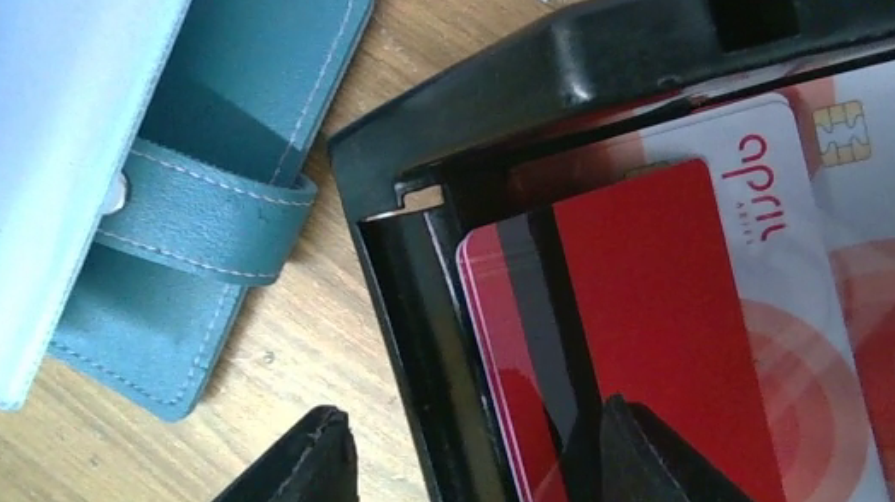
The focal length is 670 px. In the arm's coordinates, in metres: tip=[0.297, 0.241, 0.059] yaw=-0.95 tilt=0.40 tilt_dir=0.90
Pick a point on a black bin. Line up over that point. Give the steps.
Black bin: at (610, 38)
Going straight down, the gripper lands at: (483, 424)
Error right in the picture ≈ 0.016 m
Error up in the picture ≈ 0.050 m
Picture right, in the arm's axes = (cos(yaw), sin(yaw)) = (cos(-0.95), sin(-0.95)) = (0.582, -0.813)
Picture up, in the arm's axes = (-sin(yaw), cos(yaw)) = (0.813, 0.582)
Move = error right × picture right + error up × picture up = 0.016 × (0.582, -0.813) + 0.050 × (0.813, 0.582) = (0.050, 0.016) m
Goal = tip + move = (0.297, 0.241) + (0.050, 0.016) = (0.347, 0.257) m
Length of the move = √(0.050² + 0.016²) = 0.052 m
Lined up before the move (within 0.02 m)? 0.052 ≥ 0.02, so no
